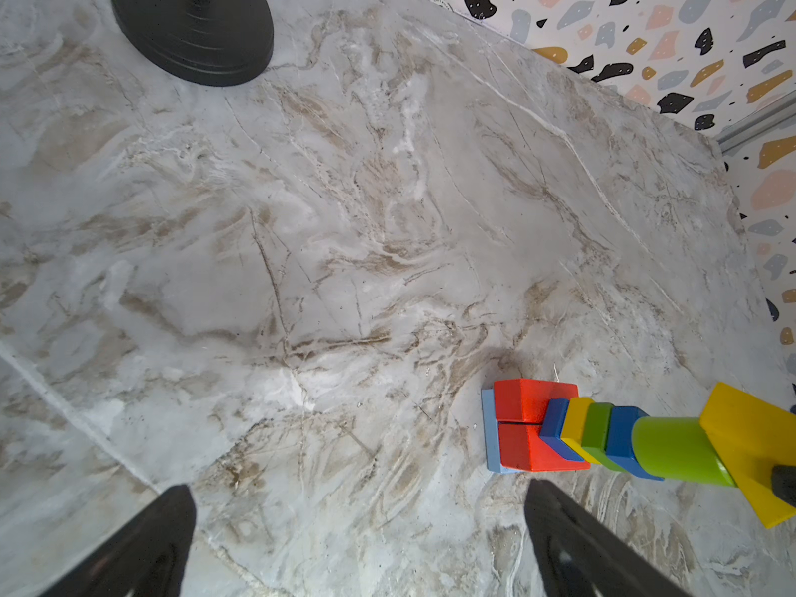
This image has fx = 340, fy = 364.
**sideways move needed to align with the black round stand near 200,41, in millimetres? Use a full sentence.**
The left-right offset of the black round stand near 200,41 with respect to the end effector is 117 millimetres to the left.

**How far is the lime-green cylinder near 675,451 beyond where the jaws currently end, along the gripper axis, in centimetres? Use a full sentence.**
Projected onto the approach axis, the distance from the fingertips to the lime-green cylinder near 675,451 comes to 6.1 centimetres.

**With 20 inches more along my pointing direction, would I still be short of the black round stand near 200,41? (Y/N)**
N

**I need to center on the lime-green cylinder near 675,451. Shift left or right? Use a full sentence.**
Relative to the end effector, the lime-green cylinder near 675,451 falls on the right.

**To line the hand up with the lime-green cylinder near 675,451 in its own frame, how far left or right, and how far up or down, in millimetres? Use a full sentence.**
The sideways and vertical offset from the gripper's axis to the lime-green cylinder near 675,451 is 162 millimetres to the right and 48 millimetres down.

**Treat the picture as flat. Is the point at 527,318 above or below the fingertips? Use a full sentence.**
In the picture, the point at 527,318 is above the fingertips.

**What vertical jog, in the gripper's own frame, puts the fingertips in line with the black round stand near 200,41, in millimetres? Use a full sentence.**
The up/down offset of the black round stand near 200,41 from the tool axis, in the gripper's own frame, is 144 millimetres up.

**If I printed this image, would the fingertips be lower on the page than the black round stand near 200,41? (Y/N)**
Y.

